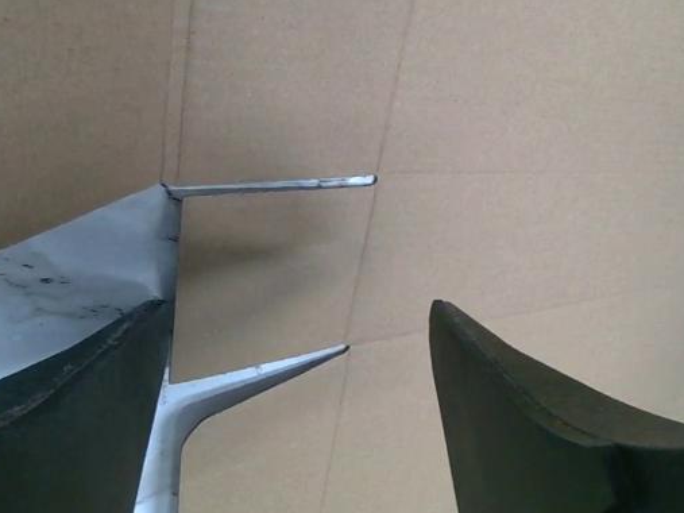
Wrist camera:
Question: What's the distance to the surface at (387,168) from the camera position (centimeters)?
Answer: 16.8

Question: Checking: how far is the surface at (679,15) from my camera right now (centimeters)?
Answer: 20.3

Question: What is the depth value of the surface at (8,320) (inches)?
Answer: 5.2

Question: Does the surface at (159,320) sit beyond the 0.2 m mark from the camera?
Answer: No.

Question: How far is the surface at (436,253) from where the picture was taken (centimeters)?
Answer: 19.5

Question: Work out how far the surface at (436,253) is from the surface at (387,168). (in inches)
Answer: 1.6

